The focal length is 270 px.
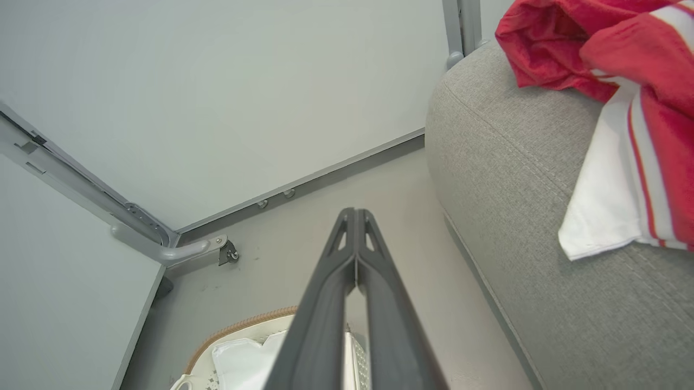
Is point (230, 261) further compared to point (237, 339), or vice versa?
point (230, 261)

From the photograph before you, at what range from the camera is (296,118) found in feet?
2.160

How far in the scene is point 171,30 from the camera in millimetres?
505

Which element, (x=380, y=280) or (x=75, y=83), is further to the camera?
(x=75, y=83)

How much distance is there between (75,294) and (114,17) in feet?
1.848

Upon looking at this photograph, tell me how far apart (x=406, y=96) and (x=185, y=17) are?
49.4 cm

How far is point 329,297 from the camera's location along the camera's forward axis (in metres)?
0.067

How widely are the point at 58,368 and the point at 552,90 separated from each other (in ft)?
2.848

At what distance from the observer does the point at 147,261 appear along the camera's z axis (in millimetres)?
712

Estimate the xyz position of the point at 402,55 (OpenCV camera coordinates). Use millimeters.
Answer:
(125, -309, 593)

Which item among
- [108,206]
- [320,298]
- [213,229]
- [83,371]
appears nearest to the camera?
[320,298]

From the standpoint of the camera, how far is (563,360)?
20.5 centimetres

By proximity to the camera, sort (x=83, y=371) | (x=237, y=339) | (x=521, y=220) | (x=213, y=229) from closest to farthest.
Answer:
1. (x=521, y=220)
2. (x=237, y=339)
3. (x=83, y=371)
4. (x=213, y=229)

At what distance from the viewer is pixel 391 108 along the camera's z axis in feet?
2.206

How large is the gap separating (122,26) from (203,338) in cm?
69.3

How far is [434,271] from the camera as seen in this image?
0.525 metres

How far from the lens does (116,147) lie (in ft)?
2.116

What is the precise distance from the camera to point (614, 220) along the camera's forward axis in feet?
0.524

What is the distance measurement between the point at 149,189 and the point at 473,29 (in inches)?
36.18

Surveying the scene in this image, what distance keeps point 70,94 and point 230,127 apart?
1.104 feet

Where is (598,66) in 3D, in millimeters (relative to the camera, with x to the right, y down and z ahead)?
(164, -83, 166)

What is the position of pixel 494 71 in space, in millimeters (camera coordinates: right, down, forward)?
(167, -138, 298)

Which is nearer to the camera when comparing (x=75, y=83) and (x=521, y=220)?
(x=521, y=220)
